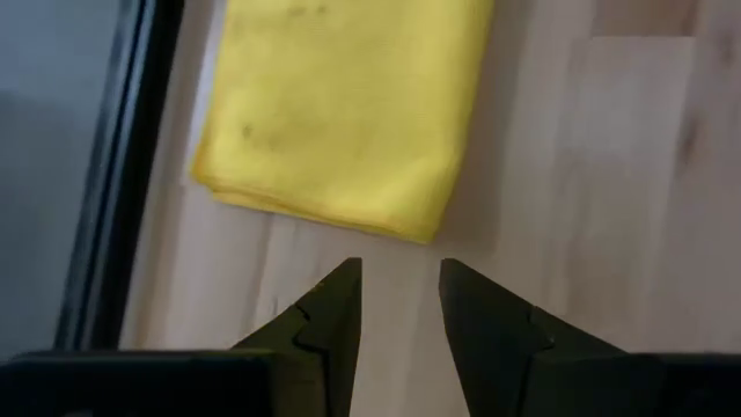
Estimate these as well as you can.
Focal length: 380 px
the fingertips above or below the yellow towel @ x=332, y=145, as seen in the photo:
below
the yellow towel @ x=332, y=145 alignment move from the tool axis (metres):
left by 0.030, up by 0.024
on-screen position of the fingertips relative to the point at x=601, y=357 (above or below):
above
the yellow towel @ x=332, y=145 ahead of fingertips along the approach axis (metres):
0.086
